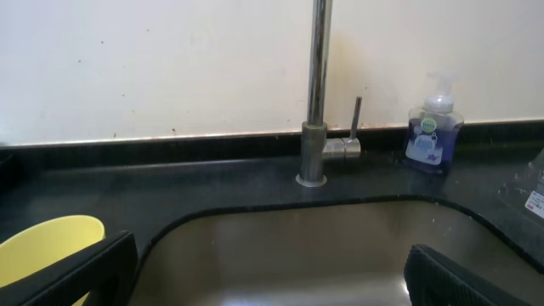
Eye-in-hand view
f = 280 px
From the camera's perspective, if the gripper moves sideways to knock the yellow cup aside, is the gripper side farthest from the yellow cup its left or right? Right.
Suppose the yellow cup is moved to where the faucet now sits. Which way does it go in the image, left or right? Right.
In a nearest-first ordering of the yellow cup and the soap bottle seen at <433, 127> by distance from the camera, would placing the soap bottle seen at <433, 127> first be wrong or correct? Wrong.
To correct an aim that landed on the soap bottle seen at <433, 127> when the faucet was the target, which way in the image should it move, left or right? Left.
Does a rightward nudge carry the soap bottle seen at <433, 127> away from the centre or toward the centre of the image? Away from the centre.
